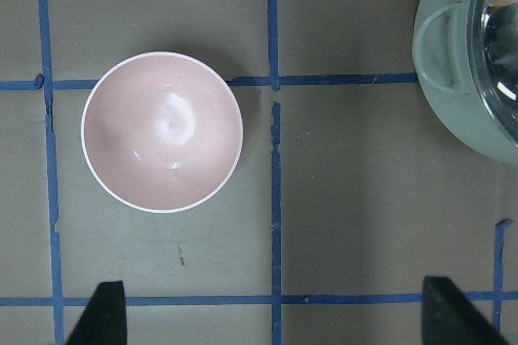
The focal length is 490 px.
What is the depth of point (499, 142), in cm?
39.7
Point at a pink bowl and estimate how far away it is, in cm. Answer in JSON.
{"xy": [163, 131], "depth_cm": 50.7}
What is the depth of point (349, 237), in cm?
52.3
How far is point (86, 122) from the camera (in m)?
0.44
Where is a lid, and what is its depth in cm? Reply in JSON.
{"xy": [517, 11], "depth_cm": 46.2}
